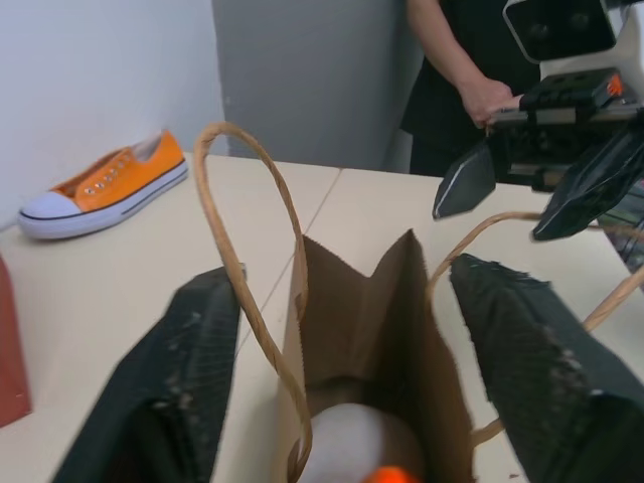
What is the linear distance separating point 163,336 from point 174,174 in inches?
23.21

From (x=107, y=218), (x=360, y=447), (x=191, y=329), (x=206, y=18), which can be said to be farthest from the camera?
(x=206, y=18)

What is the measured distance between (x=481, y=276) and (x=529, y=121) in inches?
6.13

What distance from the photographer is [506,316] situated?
76 mm

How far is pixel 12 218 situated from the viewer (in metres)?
0.51

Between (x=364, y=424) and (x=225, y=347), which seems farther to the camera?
(x=364, y=424)

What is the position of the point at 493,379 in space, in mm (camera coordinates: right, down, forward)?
(35, 28, 81)

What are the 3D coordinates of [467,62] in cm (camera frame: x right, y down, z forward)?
(28.1, -34.9, 76.4)

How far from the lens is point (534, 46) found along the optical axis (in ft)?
0.66

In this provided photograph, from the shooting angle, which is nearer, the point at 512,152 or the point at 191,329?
the point at 191,329

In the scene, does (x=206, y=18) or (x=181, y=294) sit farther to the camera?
(x=206, y=18)

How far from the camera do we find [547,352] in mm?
64

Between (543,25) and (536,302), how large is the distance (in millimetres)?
176

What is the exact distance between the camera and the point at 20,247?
477 mm

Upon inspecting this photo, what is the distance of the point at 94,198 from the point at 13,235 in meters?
0.11

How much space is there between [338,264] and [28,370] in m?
0.28

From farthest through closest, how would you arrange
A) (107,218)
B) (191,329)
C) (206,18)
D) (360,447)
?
1. (206,18)
2. (107,218)
3. (360,447)
4. (191,329)

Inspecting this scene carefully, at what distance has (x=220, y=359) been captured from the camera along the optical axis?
76mm

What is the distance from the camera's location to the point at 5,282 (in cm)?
38.4

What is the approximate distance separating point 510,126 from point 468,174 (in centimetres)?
3.6

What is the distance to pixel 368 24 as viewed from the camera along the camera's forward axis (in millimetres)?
860

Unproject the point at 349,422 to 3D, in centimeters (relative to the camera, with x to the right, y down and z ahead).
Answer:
(1.6, 10.6, 23.3)

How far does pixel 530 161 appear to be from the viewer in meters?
0.22
